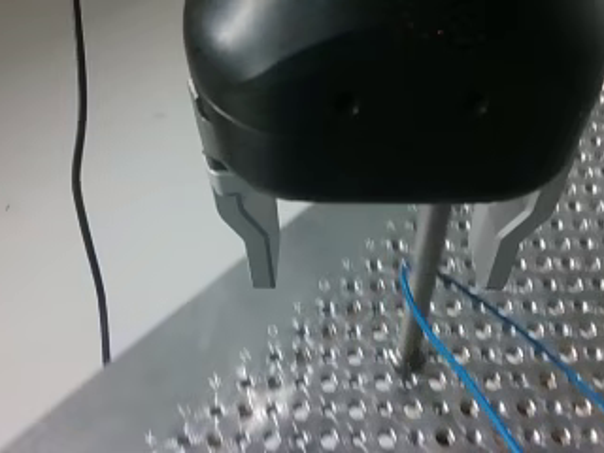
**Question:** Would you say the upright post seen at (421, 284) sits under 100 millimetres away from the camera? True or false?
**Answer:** False.

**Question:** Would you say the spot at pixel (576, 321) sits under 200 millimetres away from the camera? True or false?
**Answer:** False.

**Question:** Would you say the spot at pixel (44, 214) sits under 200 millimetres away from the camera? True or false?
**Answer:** False.

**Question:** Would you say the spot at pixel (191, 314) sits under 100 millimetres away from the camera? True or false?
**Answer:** False.

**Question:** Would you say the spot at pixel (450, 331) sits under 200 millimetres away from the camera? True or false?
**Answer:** False.

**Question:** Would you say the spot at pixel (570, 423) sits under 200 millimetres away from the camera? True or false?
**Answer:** False.

